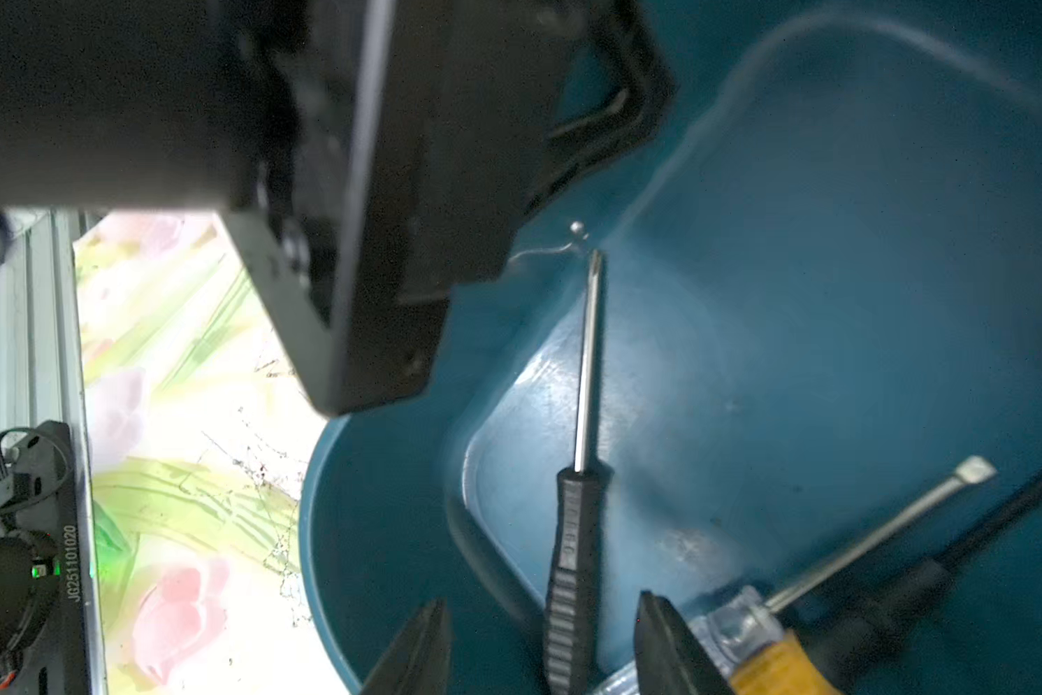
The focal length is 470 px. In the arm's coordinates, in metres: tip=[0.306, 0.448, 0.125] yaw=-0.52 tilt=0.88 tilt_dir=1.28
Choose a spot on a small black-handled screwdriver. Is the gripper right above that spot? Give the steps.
Small black-handled screwdriver: at (575, 549)
Where the gripper would land: (593, 603)
Gap right in the image: about -0.005 m
Gap up in the image: about 0.015 m
Image right, in the arm's axes = (cos(yaw), sin(yaw)) = (cos(-0.52), sin(-0.52)) = (0.868, -0.497)
Image up, in the arm's axes = (-sin(yaw), cos(yaw)) = (0.497, 0.868)
Move = gap right * image right + gap up * image up = -0.005 * (0.868, -0.497) + 0.015 * (0.497, 0.868) = (0.003, 0.016) m
Target = tip + move = (0.306, 0.448) + (0.003, 0.016) = (0.309, 0.464) m
Length of the move = sqrt(0.003^2 + 0.016^2) = 0.016 m
Lined up (within 0.02 m)? 0.016 < 0.02, so yes
